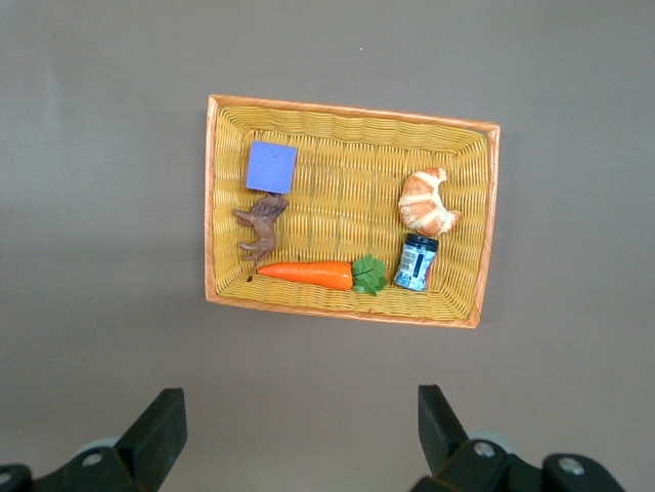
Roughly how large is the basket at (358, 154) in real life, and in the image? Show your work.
Physical span: about 39.2 cm
Edges: (206, 199), (492, 226)
Span in the image = sqrt((492 - 206)^2 + (226 - 199)^2) = 287 px
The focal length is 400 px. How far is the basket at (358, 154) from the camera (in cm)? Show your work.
Distance from the camera = focal length * physical span / span in the image = 400 * 39.2 / 287 = 54.6 cm
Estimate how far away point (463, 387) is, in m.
0.637
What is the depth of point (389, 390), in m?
0.638
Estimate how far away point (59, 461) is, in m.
0.650
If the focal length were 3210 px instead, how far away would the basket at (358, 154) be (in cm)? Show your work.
Distance from the camera = focal length * physical span / span in the image = 3210 * 39.2 / 287 = 438.4 cm
